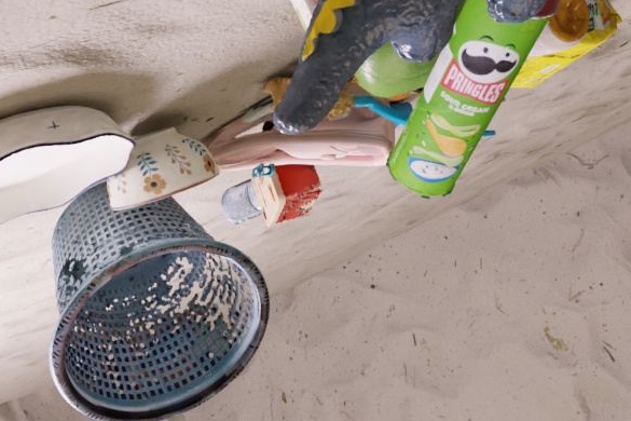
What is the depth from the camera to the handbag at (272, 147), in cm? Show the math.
Edge pixels: (206, 139), (395, 135)
Physical size across the view ≈ 22.4 cm
Size in the image = √((395 - 206)² + (139 - 135)²) = 189 px
Focal length ≈ 990 px
Depth = focal length · physical size / size in the image = 990 · 22.4 / 189 = 117.3 cm
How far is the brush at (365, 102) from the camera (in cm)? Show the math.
Edge pixels: (269, 100), (494, 131)
Physical size across the view ≈ 23.8 cm
Size in the image = √((494 - 269)² + (131 - 100)²) = 227 px
Depth = focal length · physical size / size in the image = 990 · 23.8 / 227 = 103.8 cm
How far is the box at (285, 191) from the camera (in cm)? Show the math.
Edge pixels: (252, 189), (321, 189)
Physical size across the view ≈ 9.3 cm
Size in the image = 321 - 252 = 69 px
Depth = focal length · physical size / size in the image = 990 · 9.3 / 69 = 133.4 cm
